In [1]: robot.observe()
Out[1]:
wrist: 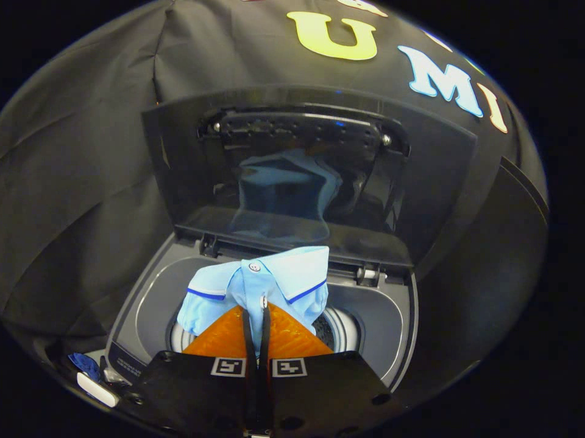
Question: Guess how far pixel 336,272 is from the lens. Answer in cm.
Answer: 24.6 centimetres

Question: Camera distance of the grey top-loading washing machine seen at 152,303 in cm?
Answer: 18.8 centimetres

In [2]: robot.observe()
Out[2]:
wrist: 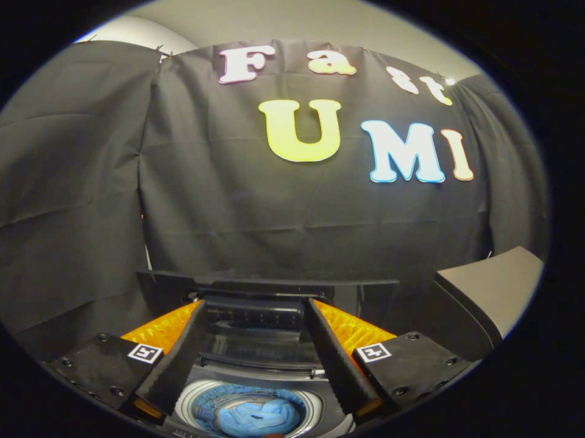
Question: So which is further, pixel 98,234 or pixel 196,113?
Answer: pixel 196,113

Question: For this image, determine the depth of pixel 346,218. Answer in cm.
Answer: 74.9 centimetres

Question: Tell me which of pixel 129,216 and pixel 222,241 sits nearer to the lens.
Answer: pixel 129,216

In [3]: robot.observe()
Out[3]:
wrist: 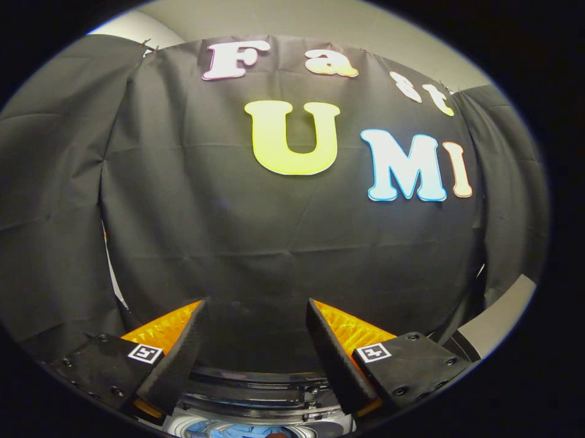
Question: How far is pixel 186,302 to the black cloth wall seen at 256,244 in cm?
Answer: 34.1 centimetres

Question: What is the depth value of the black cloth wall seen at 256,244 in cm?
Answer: 61.5 centimetres

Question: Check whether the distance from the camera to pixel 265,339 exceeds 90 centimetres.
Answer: no

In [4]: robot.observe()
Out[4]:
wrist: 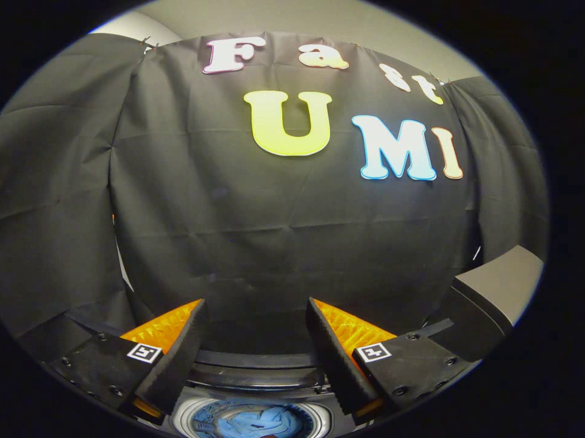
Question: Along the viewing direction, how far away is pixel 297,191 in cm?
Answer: 68.6 centimetres

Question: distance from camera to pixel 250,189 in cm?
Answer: 64.7 centimetres

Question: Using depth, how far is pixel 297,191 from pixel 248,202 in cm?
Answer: 17.3 centimetres

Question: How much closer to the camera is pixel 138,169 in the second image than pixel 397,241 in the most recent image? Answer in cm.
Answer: 17.2 centimetres

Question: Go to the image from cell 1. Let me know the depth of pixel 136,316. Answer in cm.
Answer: 15.7 centimetres

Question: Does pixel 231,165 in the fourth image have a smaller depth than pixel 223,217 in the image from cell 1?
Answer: no

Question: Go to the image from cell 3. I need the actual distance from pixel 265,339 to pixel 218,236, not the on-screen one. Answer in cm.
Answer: 51.1 centimetres

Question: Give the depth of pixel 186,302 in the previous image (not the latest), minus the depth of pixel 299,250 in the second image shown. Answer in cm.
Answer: -21.4 centimetres

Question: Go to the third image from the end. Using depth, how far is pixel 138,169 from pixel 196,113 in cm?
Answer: 34.4 centimetres

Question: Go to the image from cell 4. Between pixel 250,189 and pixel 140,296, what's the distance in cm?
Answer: 61.5 centimetres

